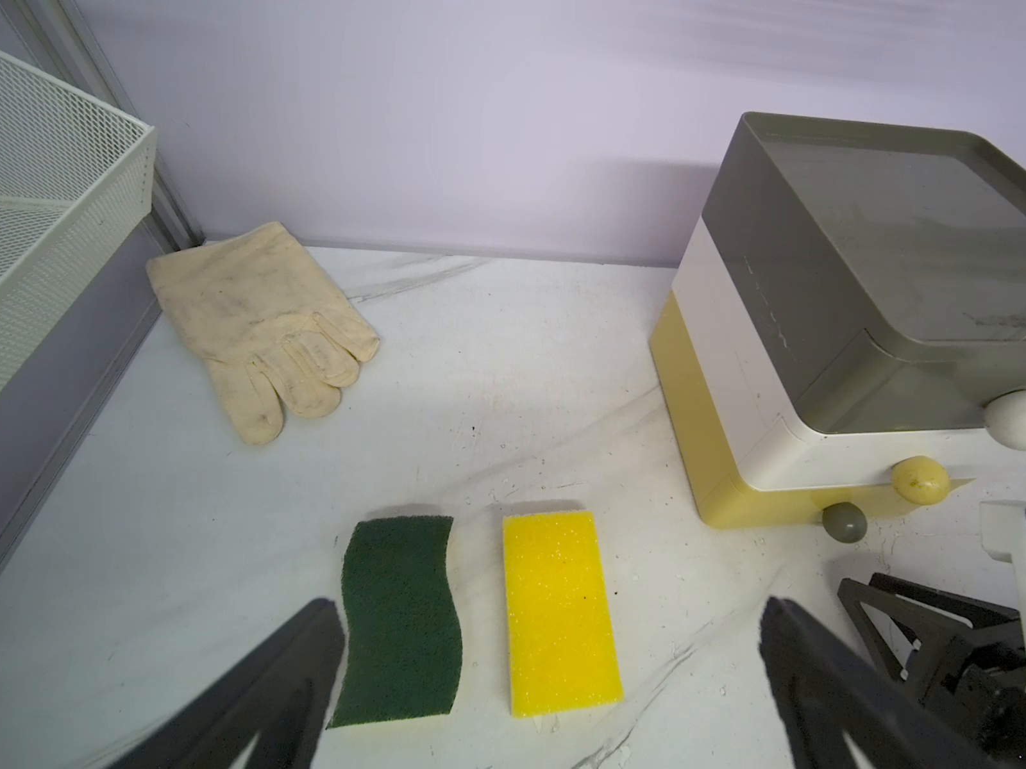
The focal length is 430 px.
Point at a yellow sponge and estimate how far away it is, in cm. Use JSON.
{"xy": [563, 655], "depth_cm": 27.4}
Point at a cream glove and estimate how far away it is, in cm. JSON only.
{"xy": [260, 313], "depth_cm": 41.2}
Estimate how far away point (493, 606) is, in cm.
30.3
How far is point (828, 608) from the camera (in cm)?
33.0
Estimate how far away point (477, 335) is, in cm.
44.3
